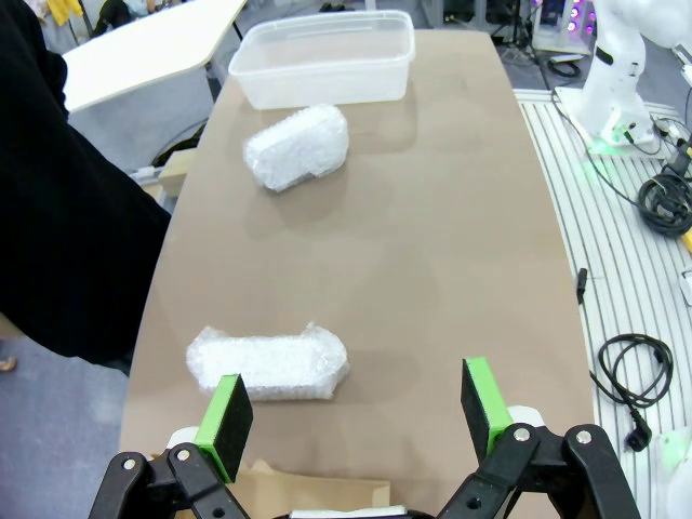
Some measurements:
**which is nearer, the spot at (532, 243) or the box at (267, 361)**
the box at (267, 361)

